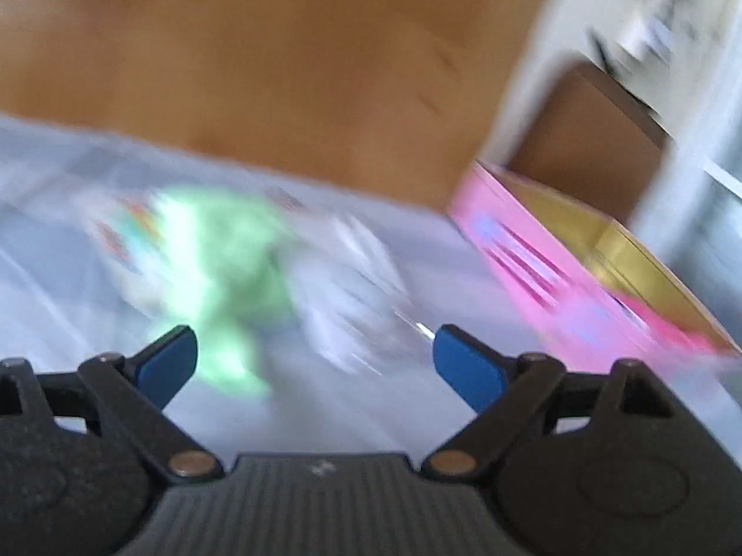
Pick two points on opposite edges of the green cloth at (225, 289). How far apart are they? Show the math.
True size ≈ 6.4 cm
Opposite edges: (167, 288), (287, 292)
Size in pixels = sqrt((287 - 167)^2 + (292 - 288)^2) = 120 px
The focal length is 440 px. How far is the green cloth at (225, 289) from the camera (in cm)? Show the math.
Distance = focal length * true size / size in pixels = 440 * 6.4 / 120 = 23.5 cm
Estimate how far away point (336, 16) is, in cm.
39.9
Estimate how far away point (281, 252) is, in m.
0.24
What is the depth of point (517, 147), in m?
0.52
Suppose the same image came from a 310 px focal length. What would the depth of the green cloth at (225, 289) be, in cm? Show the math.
Distance = focal length * true size / size in pixels = 310 * 6.4 / 120 = 16.5 cm
